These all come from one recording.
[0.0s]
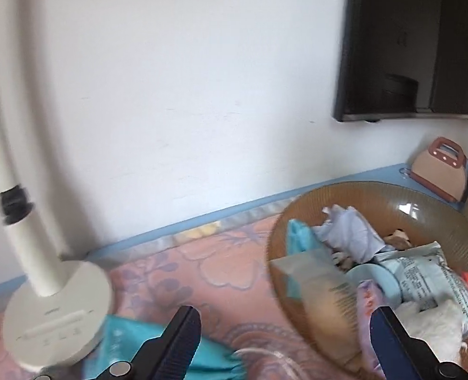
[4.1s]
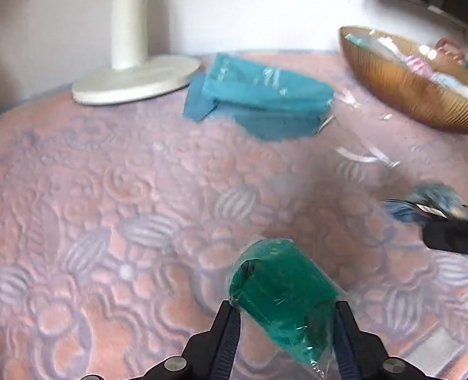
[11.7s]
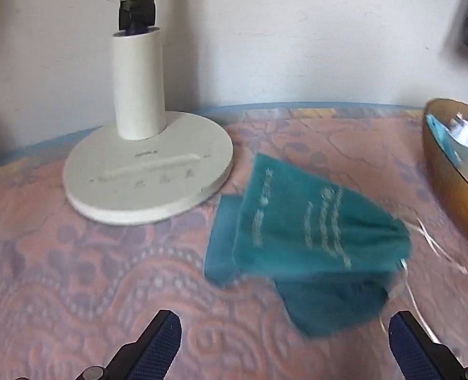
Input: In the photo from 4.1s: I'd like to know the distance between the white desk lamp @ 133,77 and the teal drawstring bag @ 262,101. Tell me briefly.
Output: ~158 millimeters
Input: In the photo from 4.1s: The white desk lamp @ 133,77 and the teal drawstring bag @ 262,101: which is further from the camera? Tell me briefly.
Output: The white desk lamp, by depth.
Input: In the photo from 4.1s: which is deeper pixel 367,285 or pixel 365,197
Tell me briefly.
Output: That would be pixel 365,197.
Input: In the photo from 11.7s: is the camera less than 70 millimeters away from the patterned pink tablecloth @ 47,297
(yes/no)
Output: No.
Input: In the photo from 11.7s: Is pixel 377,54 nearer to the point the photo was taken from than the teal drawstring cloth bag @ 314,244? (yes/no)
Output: No.
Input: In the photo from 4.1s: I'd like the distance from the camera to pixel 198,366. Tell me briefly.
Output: About 72 millimeters from the camera.
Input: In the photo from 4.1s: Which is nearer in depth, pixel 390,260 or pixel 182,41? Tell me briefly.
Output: The nearer one is pixel 390,260.
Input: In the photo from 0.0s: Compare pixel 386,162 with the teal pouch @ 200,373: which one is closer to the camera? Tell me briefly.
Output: The teal pouch @ 200,373, by the look of it.
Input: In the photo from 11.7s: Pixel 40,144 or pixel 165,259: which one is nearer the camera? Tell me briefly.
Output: Pixel 165,259 is closer.
